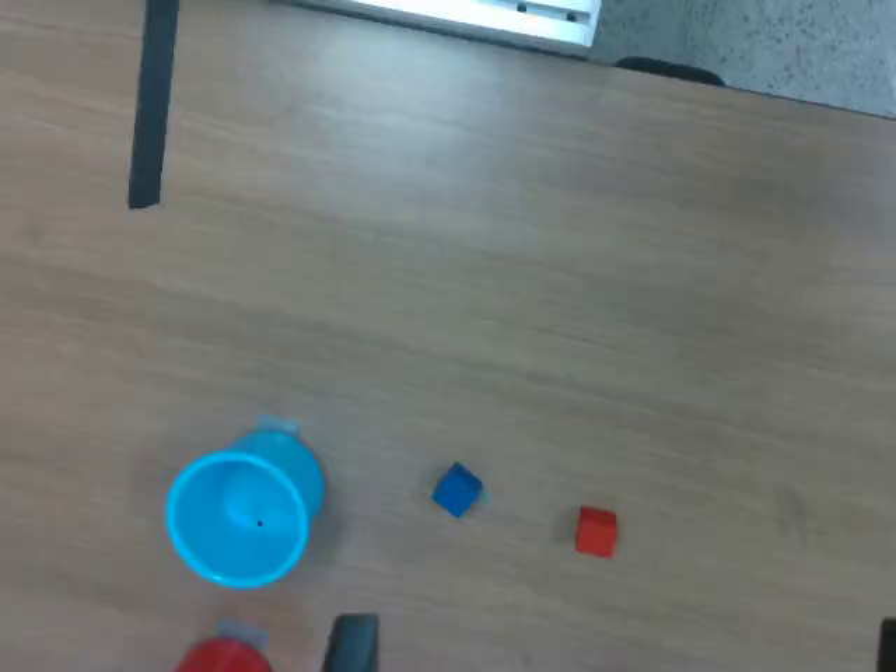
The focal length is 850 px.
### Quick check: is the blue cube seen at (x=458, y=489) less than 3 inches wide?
yes

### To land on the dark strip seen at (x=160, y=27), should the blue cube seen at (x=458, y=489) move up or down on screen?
up

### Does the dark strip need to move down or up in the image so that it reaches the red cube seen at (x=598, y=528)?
down

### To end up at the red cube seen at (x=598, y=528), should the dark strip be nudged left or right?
right

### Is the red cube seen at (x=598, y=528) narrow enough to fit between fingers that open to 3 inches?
yes

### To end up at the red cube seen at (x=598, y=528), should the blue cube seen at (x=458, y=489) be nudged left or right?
right

